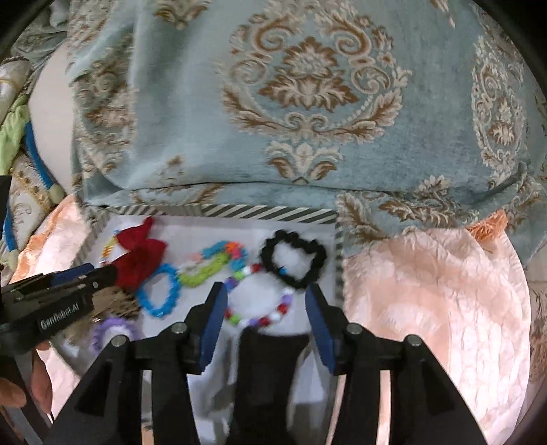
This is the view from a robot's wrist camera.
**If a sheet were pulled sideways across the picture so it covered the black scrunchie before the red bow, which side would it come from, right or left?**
right

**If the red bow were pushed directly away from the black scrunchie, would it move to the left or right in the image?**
left

